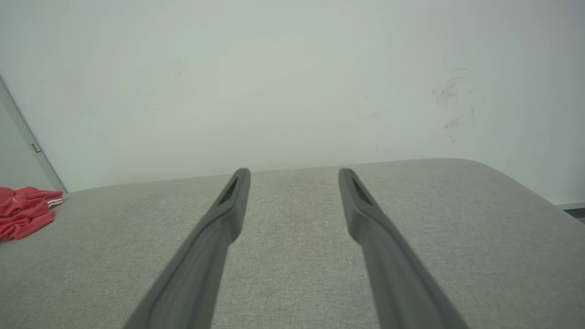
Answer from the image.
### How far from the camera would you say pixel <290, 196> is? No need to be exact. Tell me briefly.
40 centimetres or so.

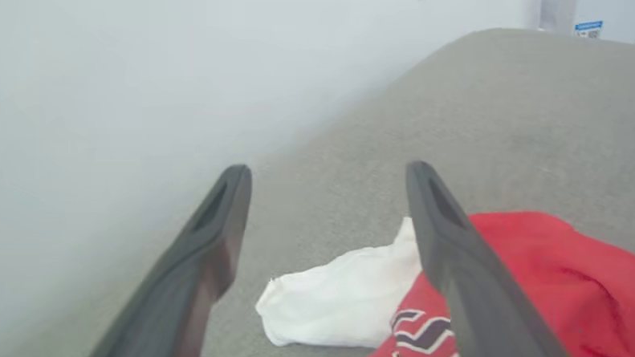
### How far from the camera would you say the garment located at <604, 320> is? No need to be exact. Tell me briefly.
17 centimetres or so.

